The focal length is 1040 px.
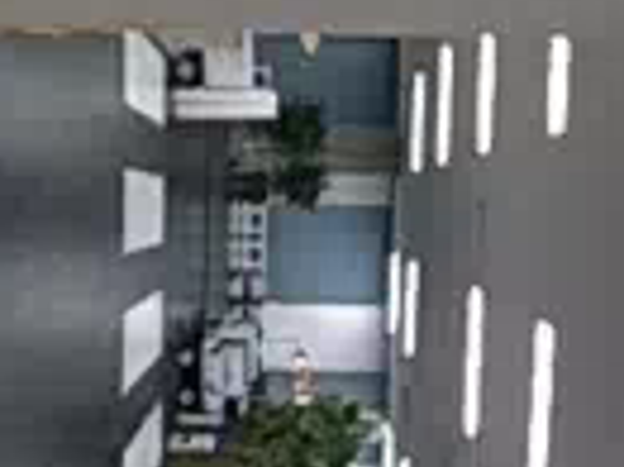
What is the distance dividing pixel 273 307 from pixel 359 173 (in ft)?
5.876

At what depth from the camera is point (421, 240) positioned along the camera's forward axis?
1076.4 cm

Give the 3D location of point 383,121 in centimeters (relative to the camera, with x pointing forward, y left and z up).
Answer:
(1174.0, -78.0, 122.0)

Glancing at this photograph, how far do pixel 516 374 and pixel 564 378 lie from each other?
133.9cm

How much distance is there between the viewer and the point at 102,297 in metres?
5.902

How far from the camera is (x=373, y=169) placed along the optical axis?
11.761 metres

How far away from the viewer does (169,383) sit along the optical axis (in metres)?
8.925

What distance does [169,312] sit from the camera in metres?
8.855

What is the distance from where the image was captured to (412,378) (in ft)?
35.226

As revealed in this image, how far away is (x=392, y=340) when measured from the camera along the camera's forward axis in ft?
38.290

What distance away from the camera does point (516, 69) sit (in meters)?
7.701

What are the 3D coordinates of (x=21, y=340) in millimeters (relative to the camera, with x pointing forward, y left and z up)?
(4122, 1182, -440)

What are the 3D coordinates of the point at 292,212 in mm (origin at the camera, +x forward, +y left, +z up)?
(11797, 231, 217)

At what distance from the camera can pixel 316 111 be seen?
11.649 m
